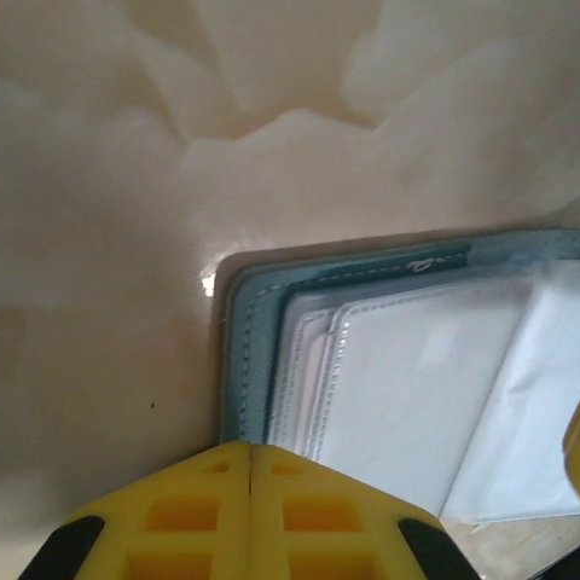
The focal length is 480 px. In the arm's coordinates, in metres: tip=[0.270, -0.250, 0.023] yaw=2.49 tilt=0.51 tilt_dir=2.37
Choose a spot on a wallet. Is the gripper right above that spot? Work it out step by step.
Wallet: pixel (428, 371)
Spot straight below the gripper: (229, 436)
Offset right in the image ≈ 0.044 m
Offset up in the image ≈ 0.008 m
Image right, in the arm's axes = (cos(yaw), sin(yaw)) = (cos(2.49), sin(2.49)) = (-0.795, 0.606)
Image up, in the arm's axes = (-sin(yaw), cos(yaw)) = (-0.606, -0.795)
Move = offset right · image right + offset up · image up = 0.044 · (-0.795, 0.606) + 0.008 · (-0.606, -0.795) = (-0.040, 0.020) m
Goal = tip + move = (0.270, -0.250) + (-0.040, 0.020) = (0.230, -0.230) m
Length of the move = √((-0.040)² + 0.020²) = 0.045 m
Lined up (within 0.02 m)? 0.045 ≥ 0.02, so no
